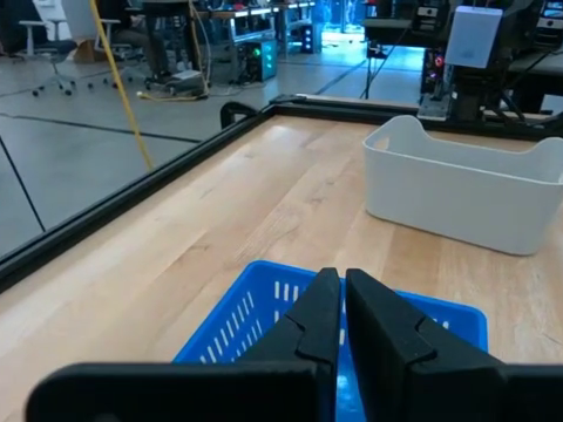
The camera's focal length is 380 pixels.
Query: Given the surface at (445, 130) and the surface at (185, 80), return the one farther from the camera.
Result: The surface at (185, 80).
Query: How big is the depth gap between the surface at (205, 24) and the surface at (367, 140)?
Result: Something like 339.4 centimeters.
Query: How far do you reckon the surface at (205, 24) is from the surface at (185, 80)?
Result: My estimate is 59.0 centimeters.
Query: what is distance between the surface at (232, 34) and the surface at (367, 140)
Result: About 374.6 centimeters.
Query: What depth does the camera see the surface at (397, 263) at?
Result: I'd say 36.0 centimeters.
